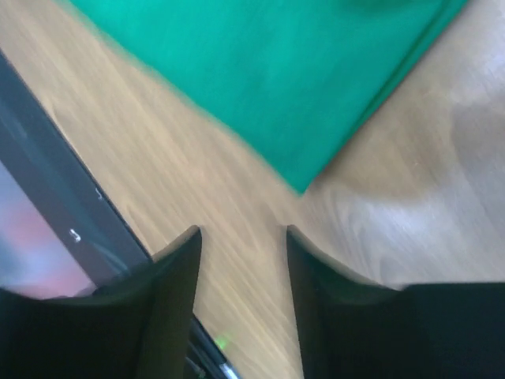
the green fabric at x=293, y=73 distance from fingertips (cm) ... 7.9
